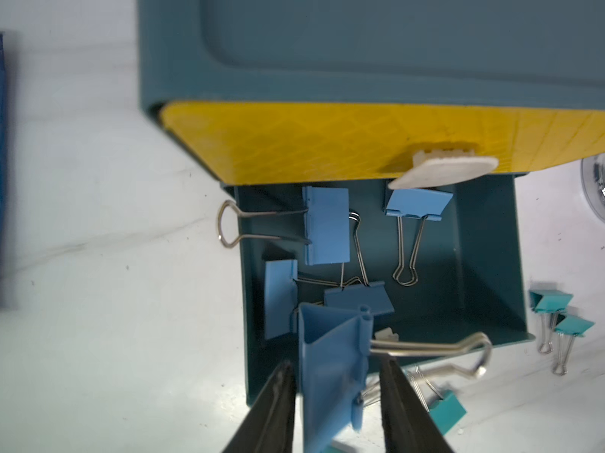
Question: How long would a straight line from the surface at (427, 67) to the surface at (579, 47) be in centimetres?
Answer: about 5.0 cm

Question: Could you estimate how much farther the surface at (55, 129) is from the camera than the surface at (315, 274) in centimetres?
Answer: about 6.8 cm

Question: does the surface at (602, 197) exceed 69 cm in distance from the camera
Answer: no

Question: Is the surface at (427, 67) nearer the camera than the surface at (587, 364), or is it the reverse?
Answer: the surface at (427, 67)

